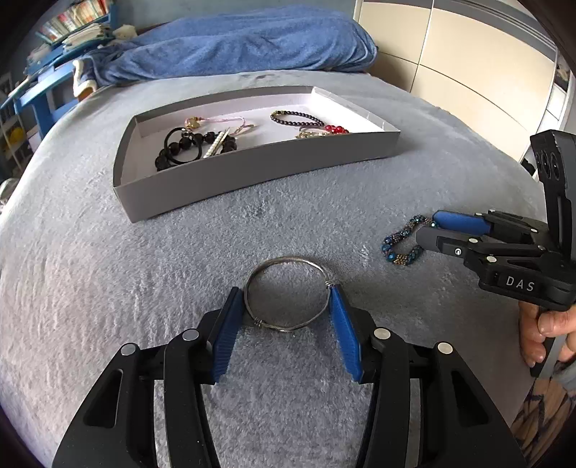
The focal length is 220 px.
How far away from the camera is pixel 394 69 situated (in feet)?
3.79

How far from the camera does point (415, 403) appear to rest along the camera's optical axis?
0.08m

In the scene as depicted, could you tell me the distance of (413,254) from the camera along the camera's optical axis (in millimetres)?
142

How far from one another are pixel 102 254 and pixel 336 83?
72.1cm

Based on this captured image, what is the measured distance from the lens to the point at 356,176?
203mm

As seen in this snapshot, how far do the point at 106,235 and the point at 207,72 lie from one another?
0.85 m

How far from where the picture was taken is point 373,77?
79.2 cm

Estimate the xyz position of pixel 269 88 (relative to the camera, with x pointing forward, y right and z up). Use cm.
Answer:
(28.6, -2.9, 23.0)

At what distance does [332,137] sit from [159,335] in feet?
0.64

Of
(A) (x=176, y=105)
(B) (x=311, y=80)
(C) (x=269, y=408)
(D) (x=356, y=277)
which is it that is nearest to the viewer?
(C) (x=269, y=408)

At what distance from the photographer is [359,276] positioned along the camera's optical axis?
0.13 metres

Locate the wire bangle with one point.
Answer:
(288, 299)

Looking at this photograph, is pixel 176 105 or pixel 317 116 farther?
pixel 317 116

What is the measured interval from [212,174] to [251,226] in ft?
0.15

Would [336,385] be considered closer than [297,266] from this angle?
Yes

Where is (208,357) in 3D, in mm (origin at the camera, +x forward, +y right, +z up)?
(69, -29, -43)

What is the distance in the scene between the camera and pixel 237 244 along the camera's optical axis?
140 millimetres

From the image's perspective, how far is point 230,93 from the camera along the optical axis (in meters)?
0.26
